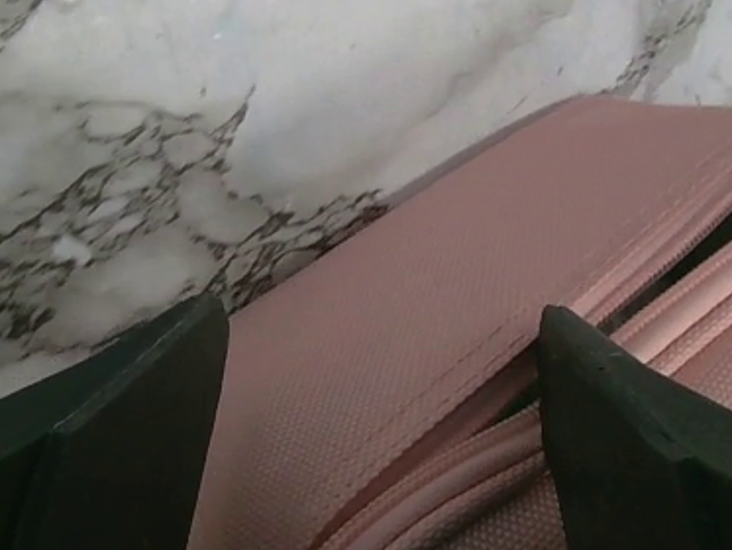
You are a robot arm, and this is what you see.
* **camera-to-spot at pixel x=485, y=48 distance:** 23.5cm
* **shallower of the spot at pixel x=148, y=492 and the spot at pixel x=307, y=250:** The spot at pixel x=148, y=492
* **the spot at pixel x=2, y=533/the spot at pixel x=287, y=226 farther from lens:** The spot at pixel x=287, y=226
* **the spot at pixel x=468, y=543 or the spot at pixel x=212, y=4 in front:** The spot at pixel x=468, y=543
* **the spot at pixel x=212, y=4 to the spot at pixel x=485, y=48 straight line:** 9.0cm
